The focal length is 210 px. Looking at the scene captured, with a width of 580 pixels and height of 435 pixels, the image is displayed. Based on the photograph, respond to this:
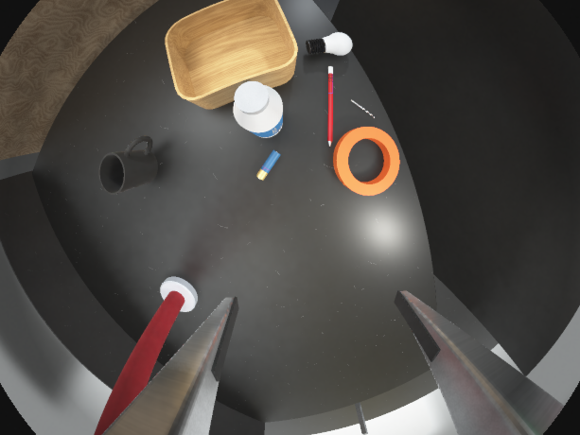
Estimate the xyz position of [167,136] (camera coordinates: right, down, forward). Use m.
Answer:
(-0.216, -0.144, 0.303)

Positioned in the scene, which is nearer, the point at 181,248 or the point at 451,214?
the point at 181,248

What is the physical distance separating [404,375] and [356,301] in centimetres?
59.7

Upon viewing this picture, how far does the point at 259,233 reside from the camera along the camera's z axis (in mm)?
365

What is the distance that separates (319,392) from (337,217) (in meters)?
0.70

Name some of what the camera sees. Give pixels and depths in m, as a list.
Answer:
- battery (268, 165): 0.314 m
- bin (231, 49): 0.258 m
- bottle (254, 103): 0.158 m
- bulb (330, 44): 0.237 m
- pen (330, 106): 0.293 m

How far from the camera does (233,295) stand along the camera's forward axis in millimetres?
408

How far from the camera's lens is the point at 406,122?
27.15 inches

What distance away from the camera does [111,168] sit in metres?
0.25

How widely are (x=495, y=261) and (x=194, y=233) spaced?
0.93 m

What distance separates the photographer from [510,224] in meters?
0.36

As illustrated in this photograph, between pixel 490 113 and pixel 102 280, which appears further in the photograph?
pixel 102 280

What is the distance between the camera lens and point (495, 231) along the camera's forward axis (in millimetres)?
434

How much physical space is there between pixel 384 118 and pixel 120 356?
3.077 feet

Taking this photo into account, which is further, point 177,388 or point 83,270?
point 83,270

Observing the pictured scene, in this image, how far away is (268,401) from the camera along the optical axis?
0.60 m

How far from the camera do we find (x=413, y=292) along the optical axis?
0.43m

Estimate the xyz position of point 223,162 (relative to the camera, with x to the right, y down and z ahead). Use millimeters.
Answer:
(-110, -92, 324)
